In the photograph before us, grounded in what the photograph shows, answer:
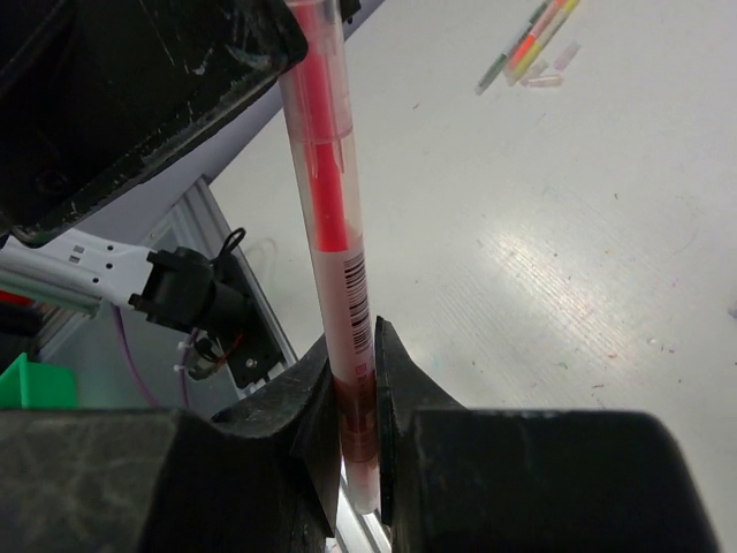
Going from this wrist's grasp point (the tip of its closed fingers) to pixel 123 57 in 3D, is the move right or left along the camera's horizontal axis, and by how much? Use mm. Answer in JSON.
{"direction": "left", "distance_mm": 33}

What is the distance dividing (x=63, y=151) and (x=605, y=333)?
0.390 metres

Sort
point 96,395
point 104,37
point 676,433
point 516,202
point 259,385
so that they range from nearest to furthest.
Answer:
point 104,37 → point 676,433 → point 516,202 → point 259,385 → point 96,395

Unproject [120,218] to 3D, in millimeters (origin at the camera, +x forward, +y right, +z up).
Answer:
(744, -426, 93)

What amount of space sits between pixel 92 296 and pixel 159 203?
20.4 cm

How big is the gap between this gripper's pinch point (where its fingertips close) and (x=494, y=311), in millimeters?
307

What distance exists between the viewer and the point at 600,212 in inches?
16.36

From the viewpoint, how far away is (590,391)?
368 mm

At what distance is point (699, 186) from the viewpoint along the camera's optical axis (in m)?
0.381

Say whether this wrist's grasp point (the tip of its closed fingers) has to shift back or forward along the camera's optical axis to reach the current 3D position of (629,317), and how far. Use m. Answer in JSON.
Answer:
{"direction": "forward", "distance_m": 0.224}

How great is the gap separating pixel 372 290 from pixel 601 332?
23.8 centimetres

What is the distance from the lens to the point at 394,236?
52.4 centimetres

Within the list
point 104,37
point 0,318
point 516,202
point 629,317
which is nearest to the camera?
point 104,37

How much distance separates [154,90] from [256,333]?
52.0cm

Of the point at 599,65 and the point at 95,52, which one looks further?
the point at 599,65

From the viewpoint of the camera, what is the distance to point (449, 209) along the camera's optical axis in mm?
500

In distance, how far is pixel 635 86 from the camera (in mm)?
441

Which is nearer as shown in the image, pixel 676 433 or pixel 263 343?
pixel 676 433

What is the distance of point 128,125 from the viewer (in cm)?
7.7

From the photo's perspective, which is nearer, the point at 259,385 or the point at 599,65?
the point at 599,65

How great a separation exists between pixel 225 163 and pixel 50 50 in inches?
29.24

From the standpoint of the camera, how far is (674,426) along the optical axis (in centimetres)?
33.2

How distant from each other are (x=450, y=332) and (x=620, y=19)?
0.380 metres

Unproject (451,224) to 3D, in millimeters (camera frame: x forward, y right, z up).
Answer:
(491, 81, 54)

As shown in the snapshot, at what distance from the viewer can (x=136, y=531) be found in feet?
0.094

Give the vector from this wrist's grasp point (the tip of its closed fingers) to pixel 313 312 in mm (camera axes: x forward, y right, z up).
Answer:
(395, -71, -28)

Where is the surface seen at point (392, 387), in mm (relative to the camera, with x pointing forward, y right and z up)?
(87, 3, -22)
